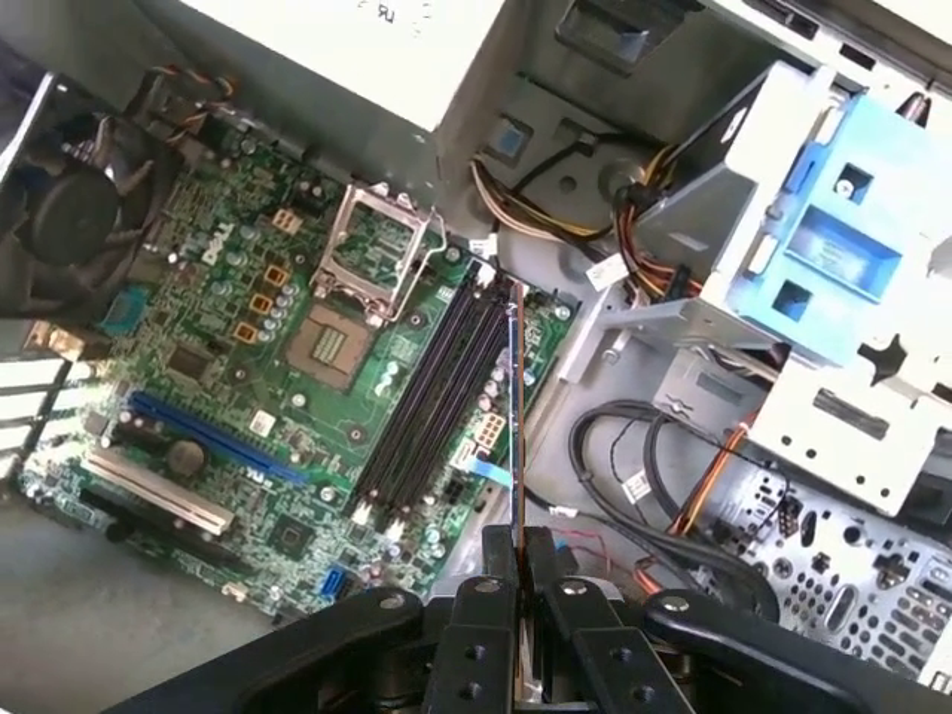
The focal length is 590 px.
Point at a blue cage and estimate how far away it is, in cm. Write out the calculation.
Position in the image: (848, 240)
Edge pixels: (780, 338), (906, 121)
Size in pixels = sqrt((906 - 780)^2 + (338 - 121)^2) = 251 px
Actual size: about 8.3 cm
Distance = focal length * actual size / size in pixels = 590 * 8.3 / 251 = 19.5 cm
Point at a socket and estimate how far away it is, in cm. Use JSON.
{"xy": [350, 284], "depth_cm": 33.4}
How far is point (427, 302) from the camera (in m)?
0.341
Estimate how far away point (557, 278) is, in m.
0.353
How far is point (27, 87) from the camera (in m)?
0.201
